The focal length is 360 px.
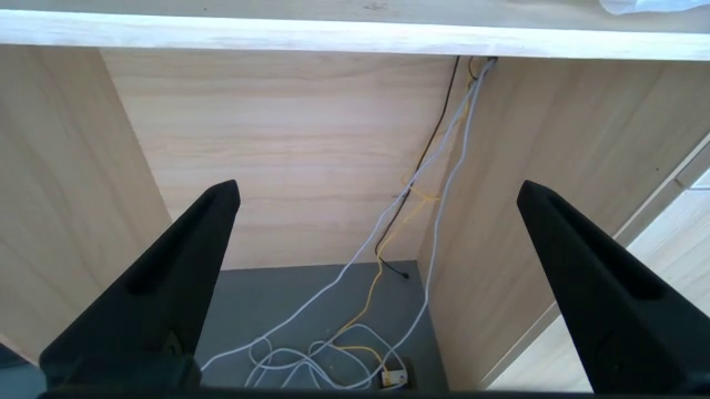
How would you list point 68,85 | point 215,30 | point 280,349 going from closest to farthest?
point 215,30 < point 68,85 < point 280,349

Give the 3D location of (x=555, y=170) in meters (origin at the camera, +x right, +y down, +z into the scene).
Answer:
(0.303, -0.067, 0.542)

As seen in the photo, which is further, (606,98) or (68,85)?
(68,85)

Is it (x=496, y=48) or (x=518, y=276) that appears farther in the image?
(x=518, y=276)

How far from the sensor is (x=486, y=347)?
76.7cm

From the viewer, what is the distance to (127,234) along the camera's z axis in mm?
718

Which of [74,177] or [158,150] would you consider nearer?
[74,177]

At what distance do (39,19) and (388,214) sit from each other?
872mm

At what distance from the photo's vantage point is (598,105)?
45.9 cm

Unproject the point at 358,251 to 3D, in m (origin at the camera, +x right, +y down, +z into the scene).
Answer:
(0.026, 0.113, 1.138)

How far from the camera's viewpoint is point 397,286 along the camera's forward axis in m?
1.129

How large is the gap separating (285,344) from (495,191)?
679 mm

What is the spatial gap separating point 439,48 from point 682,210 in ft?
1.169

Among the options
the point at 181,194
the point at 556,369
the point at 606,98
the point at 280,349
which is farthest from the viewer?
the point at 280,349

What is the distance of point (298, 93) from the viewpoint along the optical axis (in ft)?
2.433

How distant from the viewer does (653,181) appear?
1.300 ft

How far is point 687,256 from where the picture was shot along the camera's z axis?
0.465m

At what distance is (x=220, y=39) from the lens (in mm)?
222

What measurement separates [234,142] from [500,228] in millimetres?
580

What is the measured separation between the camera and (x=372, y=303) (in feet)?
3.594

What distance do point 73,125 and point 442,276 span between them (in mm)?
847

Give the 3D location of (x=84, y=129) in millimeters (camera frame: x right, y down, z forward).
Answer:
(-436, -143, 605)

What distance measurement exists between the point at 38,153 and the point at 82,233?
0.462 ft
